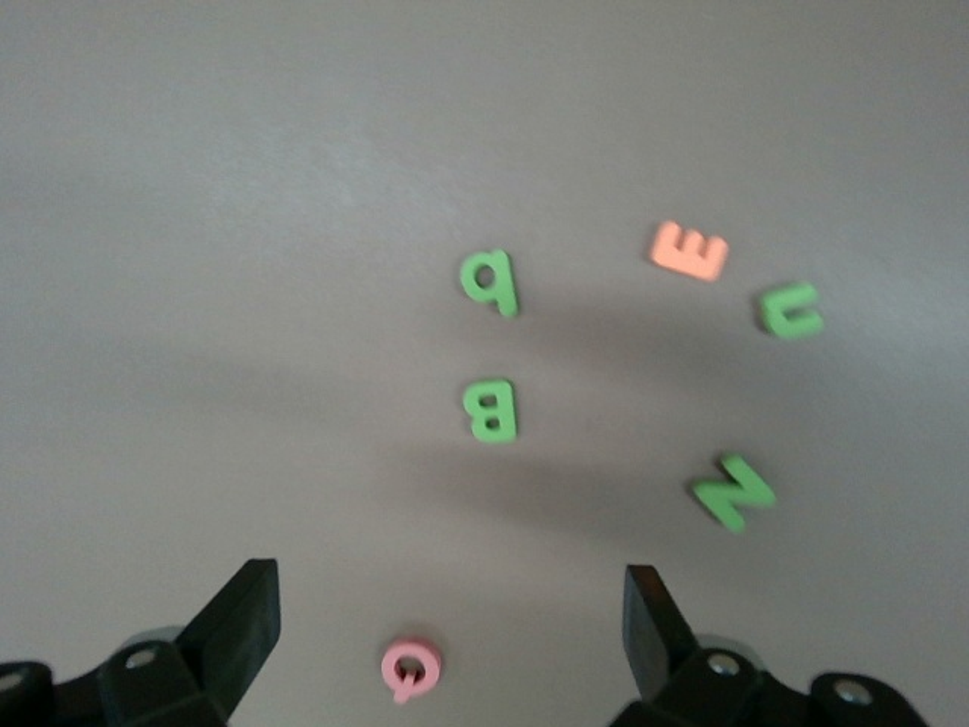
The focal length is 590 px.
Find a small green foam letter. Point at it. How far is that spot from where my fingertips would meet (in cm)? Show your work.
Where the fingertips would meet: pixel (452, 591), depth: about 16.4 cm
Small green foam letter: pixel (489, 400), depth: about 30.4 cm
Ahead = object depth - fingertip depth = 30.4 - 16.4 = 14.0 cm
Right of the fingertips: about 1.1 cm
Down from the fingertips: about -4.6 cm
Distance = sqrt(ahead^2 + right^2 + down^2) = sqrt(14.0^2 + 1.1^2 + (-4.6)^2) = 14.8 cm
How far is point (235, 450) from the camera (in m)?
0.317
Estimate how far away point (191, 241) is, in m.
0.298
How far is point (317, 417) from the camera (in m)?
0.311
